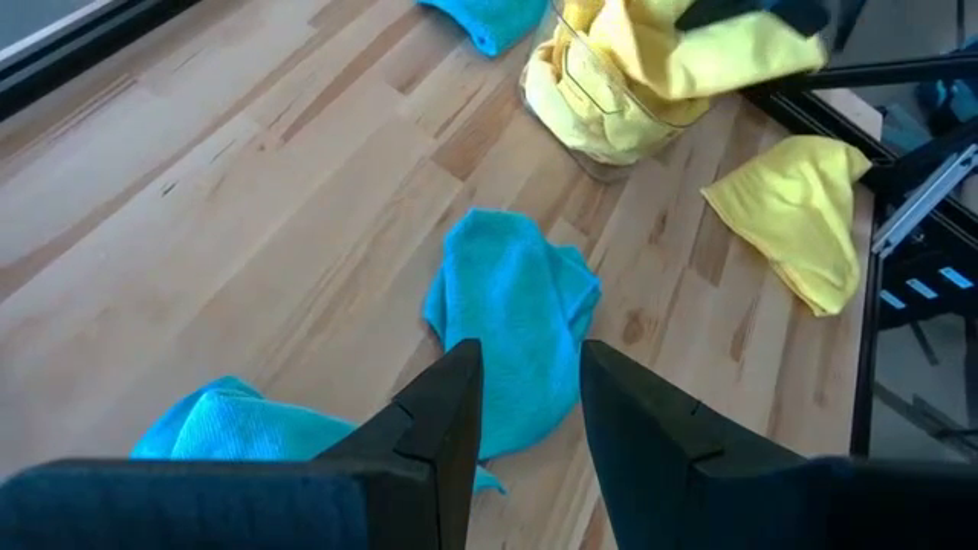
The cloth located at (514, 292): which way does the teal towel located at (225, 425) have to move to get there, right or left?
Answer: Right
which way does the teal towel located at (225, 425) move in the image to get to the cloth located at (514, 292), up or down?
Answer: Up
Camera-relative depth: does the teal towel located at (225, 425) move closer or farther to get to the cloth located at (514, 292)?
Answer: Farther
